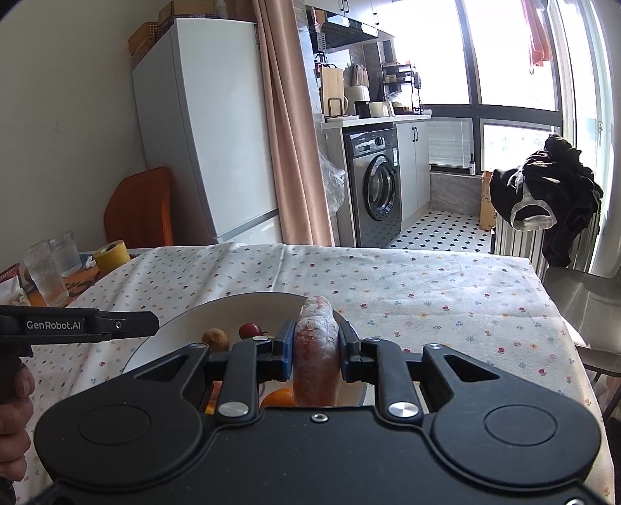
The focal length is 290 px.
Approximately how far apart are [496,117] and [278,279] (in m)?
2.50

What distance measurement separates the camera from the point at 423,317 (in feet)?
0.91

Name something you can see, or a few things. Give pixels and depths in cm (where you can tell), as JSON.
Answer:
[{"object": "brown fruit", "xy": [215, 338]}, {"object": "bowl", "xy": [233, 305], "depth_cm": 28.2}, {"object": "grey chair", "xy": [582, 303]}, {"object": "red fruit", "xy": [250, 330]}, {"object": "yellow tape roll", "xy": [113, 256], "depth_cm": 48.1}]

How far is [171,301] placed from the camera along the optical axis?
0.37 m

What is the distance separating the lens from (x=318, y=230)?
4.457ft

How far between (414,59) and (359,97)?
98.6cm

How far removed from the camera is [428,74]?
2.16 metres

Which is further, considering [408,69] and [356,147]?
[408,69]

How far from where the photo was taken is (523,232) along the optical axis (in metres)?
0.88

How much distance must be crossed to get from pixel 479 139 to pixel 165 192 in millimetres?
2437

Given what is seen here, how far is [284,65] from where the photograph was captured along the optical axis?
40.34 inches

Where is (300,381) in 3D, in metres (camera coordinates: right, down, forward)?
(-0.007, 0.047, 0.103)

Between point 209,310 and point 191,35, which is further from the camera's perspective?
point 191,35

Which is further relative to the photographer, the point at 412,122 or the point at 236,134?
the point at 412,122

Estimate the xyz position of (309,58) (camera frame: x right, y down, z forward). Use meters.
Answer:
(-0.043, -0.916, 1.113)

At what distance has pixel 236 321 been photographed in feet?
0.90

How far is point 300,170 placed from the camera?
1.22 m

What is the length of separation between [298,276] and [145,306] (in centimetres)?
23.1
